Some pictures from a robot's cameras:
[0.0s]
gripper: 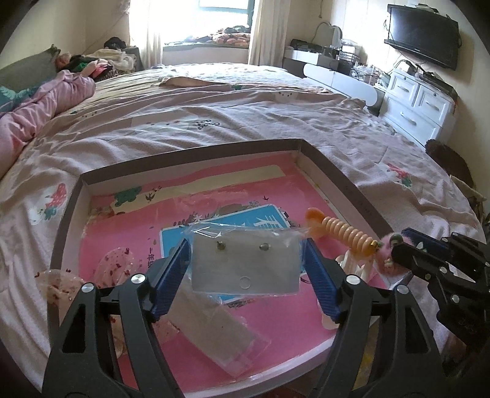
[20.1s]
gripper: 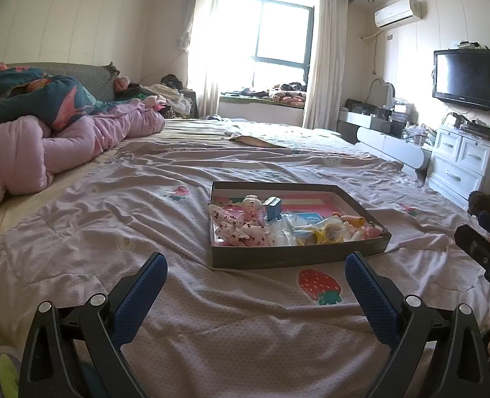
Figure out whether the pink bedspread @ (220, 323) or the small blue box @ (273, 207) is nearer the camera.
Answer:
pink bedspread
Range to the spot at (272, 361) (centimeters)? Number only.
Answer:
16.6
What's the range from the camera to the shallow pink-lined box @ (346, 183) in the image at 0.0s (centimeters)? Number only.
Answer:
19.7
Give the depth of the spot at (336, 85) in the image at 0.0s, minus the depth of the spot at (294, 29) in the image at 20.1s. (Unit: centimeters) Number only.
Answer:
-129.9
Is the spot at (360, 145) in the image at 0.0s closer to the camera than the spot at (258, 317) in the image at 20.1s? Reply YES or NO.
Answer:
NO
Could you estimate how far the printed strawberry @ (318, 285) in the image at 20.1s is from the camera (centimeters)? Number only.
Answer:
25.8
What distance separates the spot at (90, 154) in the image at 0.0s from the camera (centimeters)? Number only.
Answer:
25.0
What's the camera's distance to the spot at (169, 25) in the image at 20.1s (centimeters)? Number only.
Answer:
226.2
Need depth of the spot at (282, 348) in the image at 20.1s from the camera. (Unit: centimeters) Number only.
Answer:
17.7
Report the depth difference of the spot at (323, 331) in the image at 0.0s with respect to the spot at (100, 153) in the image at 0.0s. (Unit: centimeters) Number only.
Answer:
-14.4
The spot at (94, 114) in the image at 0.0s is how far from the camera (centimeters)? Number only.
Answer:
37.9
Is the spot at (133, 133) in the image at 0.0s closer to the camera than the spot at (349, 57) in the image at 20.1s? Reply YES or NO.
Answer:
YES
